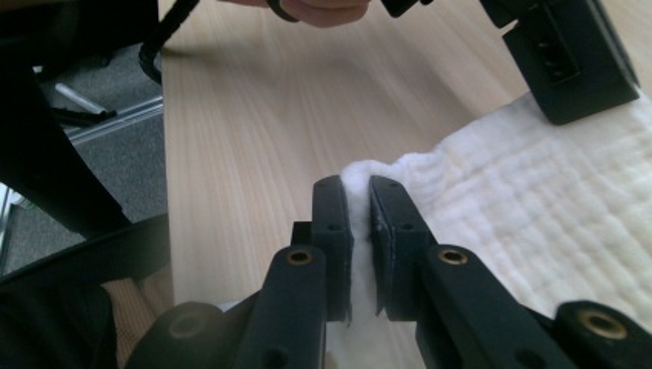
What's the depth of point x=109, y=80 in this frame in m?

1.338

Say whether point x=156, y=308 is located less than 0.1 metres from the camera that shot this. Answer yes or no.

No.

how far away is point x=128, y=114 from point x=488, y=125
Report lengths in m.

1.343

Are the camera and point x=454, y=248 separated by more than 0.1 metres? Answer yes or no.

No.

